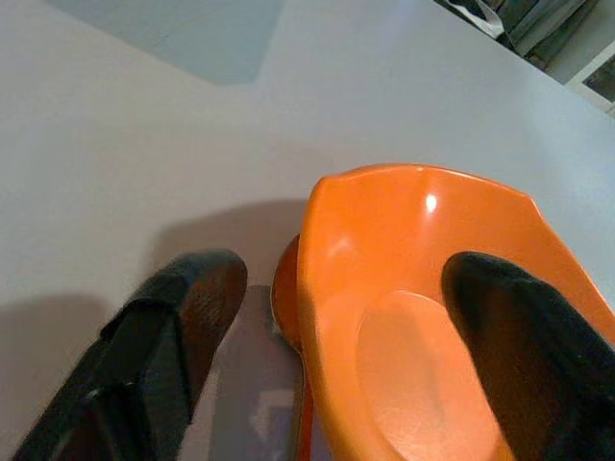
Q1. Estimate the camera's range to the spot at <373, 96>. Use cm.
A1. 32.7

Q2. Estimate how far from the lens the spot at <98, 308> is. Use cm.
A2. 14.4

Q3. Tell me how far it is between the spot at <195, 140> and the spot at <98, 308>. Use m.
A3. 0.103

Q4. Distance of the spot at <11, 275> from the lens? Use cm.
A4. 13.6

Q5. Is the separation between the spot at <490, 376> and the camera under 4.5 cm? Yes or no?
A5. no

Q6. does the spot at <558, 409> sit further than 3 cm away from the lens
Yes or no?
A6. yes

